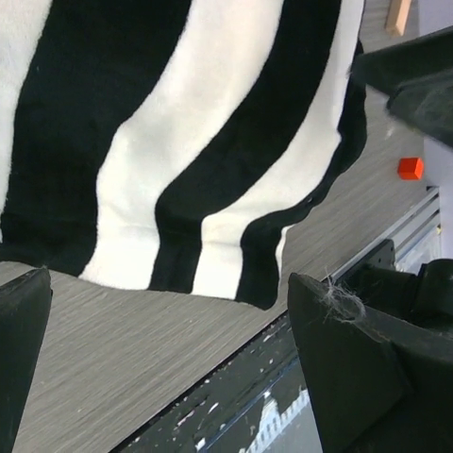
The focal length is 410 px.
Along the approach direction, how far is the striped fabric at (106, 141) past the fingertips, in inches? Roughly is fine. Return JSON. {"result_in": 4}
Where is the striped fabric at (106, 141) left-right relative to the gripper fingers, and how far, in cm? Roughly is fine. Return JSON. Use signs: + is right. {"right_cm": -4}
